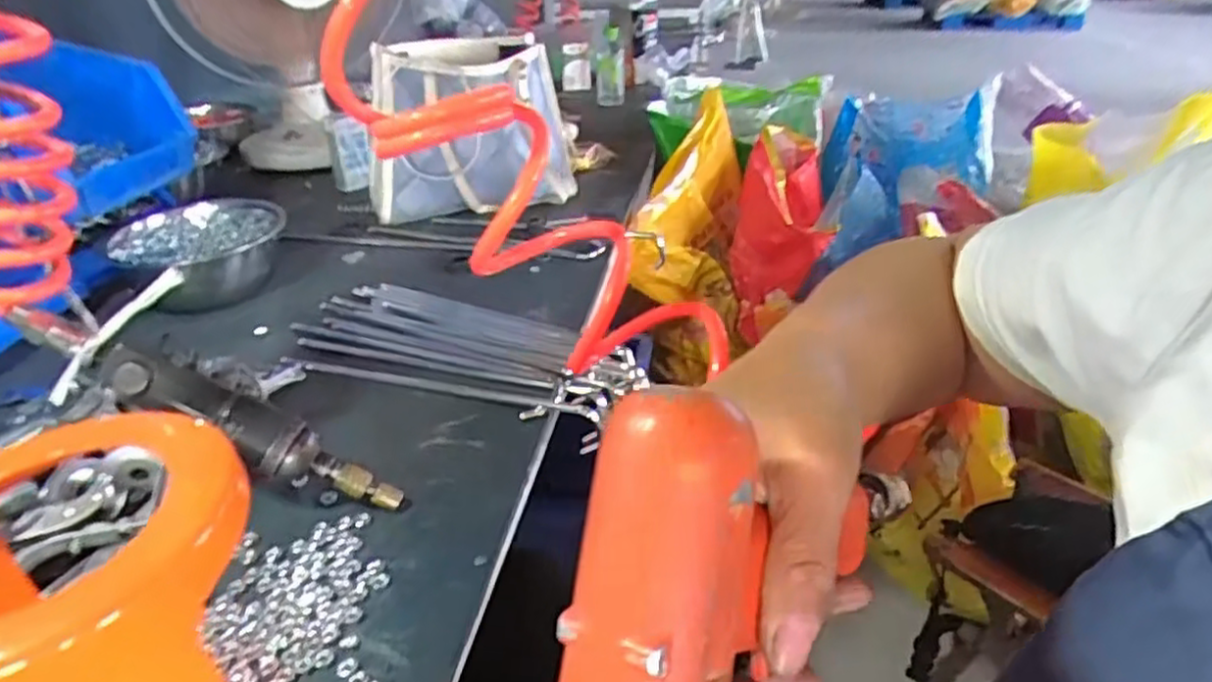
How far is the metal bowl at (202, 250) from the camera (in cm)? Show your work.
Edges: (111, 260), (286, 212)
Real span: about 20.6 cm
Apparent span = sqrt((286 - 111)^2 + (260 - 212)^2) = 181 px
Focal length: about 730 px
Distance from the camera = focal length * real span / apparent span = 730 * 20.6 / 181 = 83.1 cm
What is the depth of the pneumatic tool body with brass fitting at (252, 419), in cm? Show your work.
Edges: (102, 358), (403, 507)
Real span: about 22.2 cm
Apparent span = sqrt((403 - 102)^2 + (507 - 358)^2) = 336 px
Distance from the camera = focal length * real span / apparent span = 730 * 22.2 / 336 = 48.2 cm
